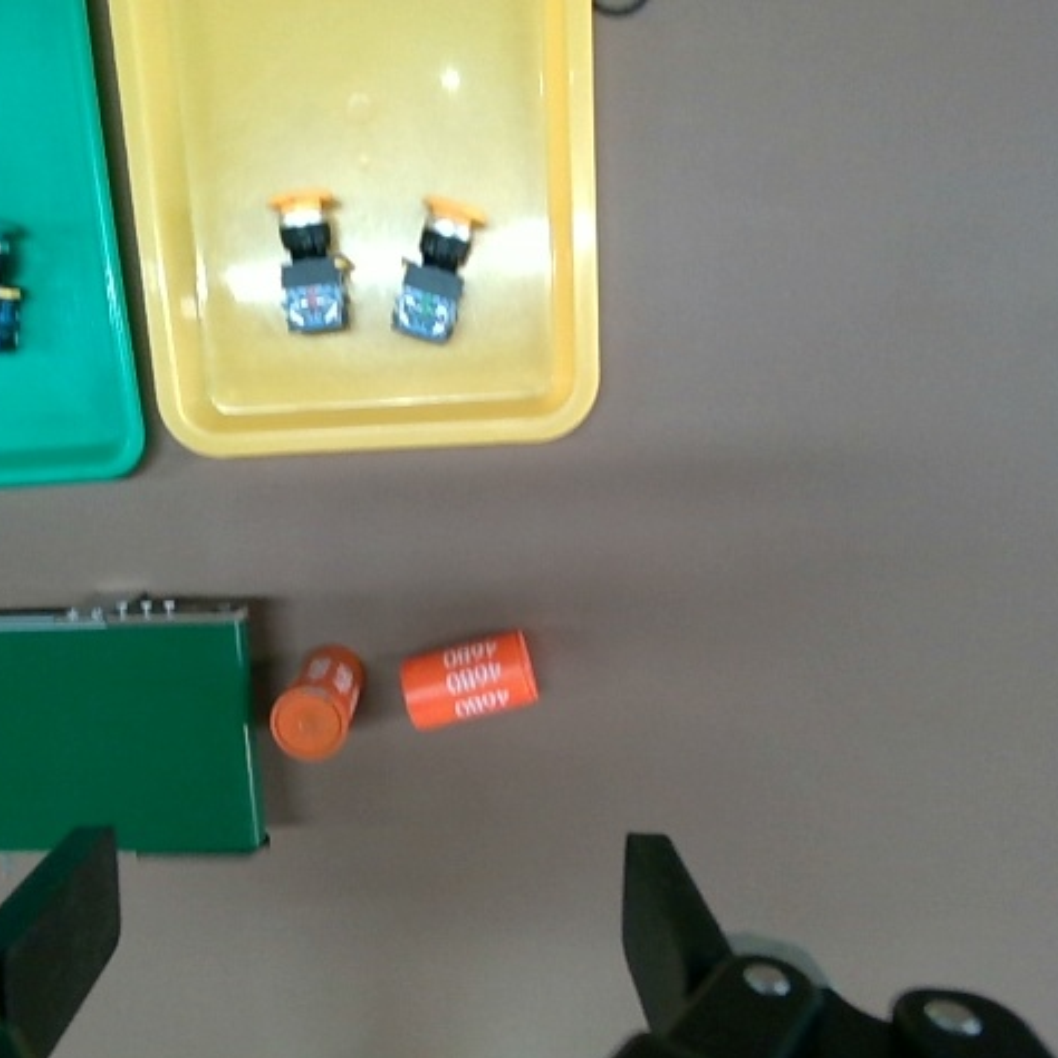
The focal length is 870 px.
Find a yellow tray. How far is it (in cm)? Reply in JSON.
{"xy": [382, 101], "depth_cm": 50.0}
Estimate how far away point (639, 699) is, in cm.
56.8
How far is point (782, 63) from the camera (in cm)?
48.3
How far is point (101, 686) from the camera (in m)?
0.517
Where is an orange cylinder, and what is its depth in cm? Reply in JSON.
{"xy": [478, 679], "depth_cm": 53.5}
